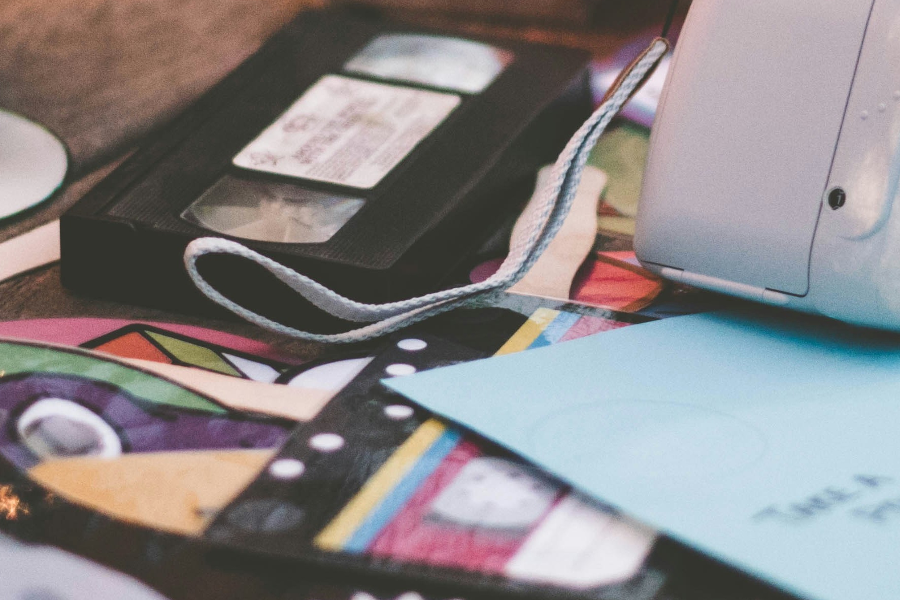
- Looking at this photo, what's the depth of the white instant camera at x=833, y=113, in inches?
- 35.5 inches.
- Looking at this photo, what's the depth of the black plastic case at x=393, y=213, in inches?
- 37.5 inches.
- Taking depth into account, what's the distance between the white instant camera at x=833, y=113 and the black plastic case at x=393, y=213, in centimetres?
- 14.2 centimetres.
